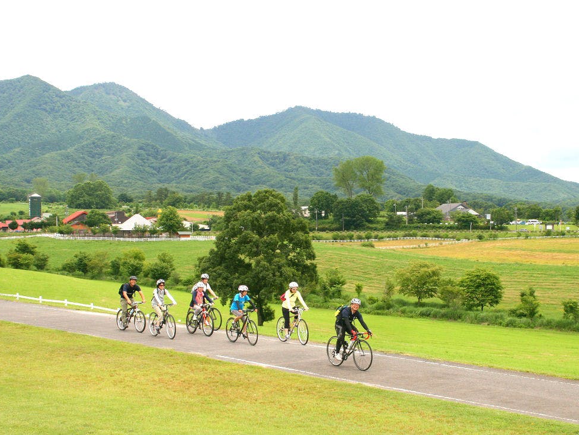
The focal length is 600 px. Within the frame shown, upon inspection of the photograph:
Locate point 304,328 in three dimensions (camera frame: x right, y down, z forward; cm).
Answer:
(55, 398, 2164)

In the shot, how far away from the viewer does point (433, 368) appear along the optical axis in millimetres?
17647

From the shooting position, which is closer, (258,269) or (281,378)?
(281,378)

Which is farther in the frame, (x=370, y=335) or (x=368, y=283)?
(x=368, y=283)

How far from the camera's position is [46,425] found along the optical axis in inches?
463

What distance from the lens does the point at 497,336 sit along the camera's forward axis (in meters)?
41.3

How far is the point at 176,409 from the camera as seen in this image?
13269mm

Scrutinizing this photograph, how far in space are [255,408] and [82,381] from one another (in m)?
5.25

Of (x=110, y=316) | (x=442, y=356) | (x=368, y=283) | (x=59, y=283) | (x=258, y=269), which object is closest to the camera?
(x=442, y=356)

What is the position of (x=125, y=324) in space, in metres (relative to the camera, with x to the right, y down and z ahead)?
(-6.77, 4.44, 24.93)

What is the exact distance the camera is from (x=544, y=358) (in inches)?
1075

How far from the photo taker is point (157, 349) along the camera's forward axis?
20.1 metres

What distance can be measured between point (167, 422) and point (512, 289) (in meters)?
62.7

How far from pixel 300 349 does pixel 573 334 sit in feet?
109

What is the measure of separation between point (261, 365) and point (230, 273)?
21.3 metres

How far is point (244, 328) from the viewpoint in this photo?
21856 mm

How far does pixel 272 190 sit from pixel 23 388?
29.0 m

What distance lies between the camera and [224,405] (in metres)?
13.7

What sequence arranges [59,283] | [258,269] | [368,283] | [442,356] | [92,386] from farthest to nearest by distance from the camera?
[368,283] > [59,283] > [258,269] > [442,356] > [92,386]

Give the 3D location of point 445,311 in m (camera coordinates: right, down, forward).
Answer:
(14.28, 8.56, 55.02)

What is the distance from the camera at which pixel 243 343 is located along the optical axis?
864 inches

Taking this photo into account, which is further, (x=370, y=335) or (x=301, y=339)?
(x=301, y=339)

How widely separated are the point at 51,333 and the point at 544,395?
1771 cm
